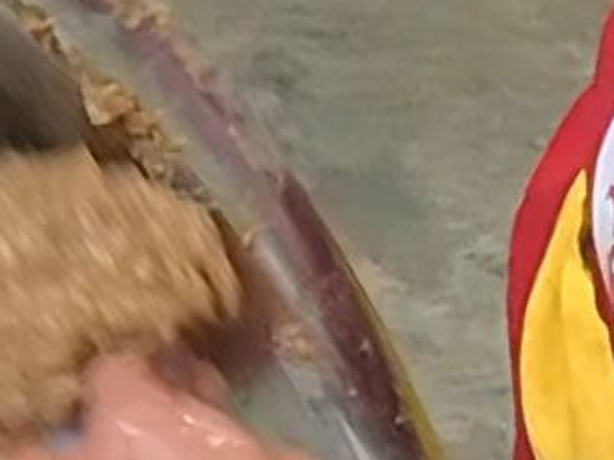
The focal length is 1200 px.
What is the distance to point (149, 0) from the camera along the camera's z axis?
362 millimetres

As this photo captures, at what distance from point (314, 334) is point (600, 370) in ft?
0.395

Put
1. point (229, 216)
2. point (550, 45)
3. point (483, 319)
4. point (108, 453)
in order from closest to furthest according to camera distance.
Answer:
point (108, 453), point (229, 216), point (483, 319), point (550, 45)

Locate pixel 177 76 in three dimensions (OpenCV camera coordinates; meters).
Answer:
(-0.039, -0.046, 0.372)

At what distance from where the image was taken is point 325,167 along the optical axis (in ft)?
5.197

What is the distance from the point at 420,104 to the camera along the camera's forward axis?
162.0 centimetres

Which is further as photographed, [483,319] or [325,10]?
[325,10]

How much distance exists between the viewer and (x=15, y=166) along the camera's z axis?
35.1cm

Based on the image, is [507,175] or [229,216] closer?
[229,216]

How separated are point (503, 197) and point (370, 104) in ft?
0.731

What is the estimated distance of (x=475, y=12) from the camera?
1717mm

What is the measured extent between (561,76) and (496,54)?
94 mm

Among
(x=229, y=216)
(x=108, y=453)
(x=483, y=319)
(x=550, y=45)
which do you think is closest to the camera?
(x=108, y=453)

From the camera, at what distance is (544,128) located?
5.195ft

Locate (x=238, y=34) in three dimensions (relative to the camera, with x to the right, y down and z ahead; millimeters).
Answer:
(-94, -271, 1702)

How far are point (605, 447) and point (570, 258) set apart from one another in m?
0.079

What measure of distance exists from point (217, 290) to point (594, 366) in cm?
16.7

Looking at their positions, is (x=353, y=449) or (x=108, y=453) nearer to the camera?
(x=108, y=453)

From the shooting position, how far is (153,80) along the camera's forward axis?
36.7 centimetres

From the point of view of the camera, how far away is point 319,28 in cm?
171.9

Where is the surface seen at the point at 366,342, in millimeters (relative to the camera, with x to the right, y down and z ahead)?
(21, 40, 424)

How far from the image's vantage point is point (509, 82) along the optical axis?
5.323 ft

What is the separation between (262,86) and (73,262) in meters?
1.324
